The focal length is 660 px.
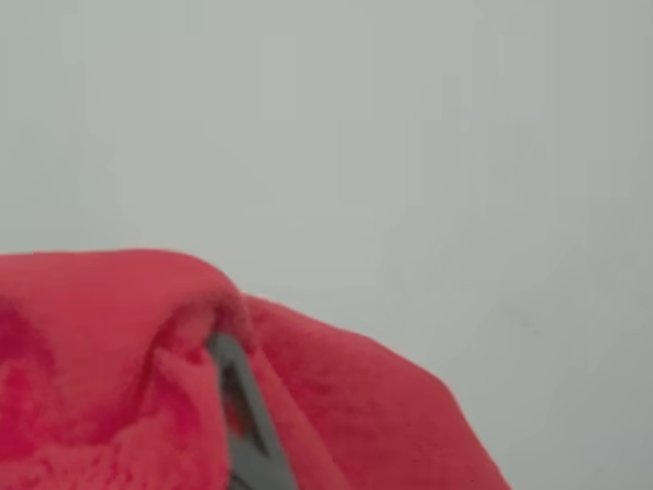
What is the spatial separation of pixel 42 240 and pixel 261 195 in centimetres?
22.4

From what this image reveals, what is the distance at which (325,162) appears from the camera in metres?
0.58

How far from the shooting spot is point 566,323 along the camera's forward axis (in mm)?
593

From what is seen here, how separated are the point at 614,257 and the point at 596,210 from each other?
0.04 meters

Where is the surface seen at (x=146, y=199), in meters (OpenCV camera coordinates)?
(-0.168, -0.044, 0.598)

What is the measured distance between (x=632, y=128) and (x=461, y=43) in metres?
0.15

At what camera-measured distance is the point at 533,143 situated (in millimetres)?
567

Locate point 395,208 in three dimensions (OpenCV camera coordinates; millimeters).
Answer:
(56, -30, 584)

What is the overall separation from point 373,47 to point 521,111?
0.13 metres

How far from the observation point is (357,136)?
0.57 metres

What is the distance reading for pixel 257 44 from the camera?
1.860ft

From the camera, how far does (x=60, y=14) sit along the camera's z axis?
0.57 meters

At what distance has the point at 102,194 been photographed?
0.60 m

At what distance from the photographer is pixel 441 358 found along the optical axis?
60.5 cm

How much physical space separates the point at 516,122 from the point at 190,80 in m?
0.27

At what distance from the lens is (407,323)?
0.60 meters

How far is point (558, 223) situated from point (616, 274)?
0.06 m

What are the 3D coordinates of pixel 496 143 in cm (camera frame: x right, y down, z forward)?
(13.2, -8.0, 56.9)
